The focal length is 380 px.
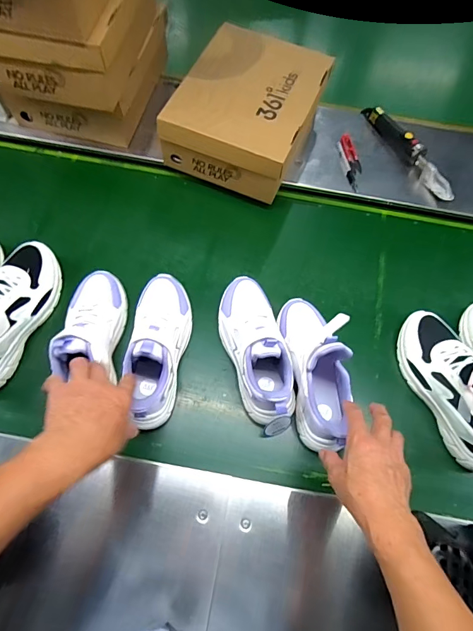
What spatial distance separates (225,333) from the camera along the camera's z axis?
25.15 inches

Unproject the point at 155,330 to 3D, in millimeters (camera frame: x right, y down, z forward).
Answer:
(-123, 22, 573)

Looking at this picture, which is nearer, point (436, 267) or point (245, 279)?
point (245, 279)

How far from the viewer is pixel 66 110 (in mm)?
711

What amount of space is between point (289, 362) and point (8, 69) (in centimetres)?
65.6

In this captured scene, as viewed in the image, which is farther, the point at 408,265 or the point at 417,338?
the point at 408,265

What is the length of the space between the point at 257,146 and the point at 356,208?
0.873 ft

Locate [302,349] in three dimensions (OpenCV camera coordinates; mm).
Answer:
(104, 54, 599)

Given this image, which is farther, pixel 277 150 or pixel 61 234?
pixel 61 234

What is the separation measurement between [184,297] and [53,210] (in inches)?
13.91

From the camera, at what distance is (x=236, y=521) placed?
53.3cm

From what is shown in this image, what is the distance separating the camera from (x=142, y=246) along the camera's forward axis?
736mm

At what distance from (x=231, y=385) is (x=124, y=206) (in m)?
0.43

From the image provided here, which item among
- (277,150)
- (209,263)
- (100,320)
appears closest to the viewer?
(100,320)

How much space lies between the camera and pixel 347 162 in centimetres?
79.8

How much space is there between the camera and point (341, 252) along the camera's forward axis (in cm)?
75.0

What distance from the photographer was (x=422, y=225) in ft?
2.56

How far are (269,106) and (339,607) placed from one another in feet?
2.83

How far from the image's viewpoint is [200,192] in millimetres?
794

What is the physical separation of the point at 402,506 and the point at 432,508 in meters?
0.26

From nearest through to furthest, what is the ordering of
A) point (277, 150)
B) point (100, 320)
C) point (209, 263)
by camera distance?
point (100, 320)
point (277, 150)
point (209, 263)

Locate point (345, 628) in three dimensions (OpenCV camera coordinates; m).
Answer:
(0.172, 0.497, 0.596)

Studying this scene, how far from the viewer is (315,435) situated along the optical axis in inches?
22.35
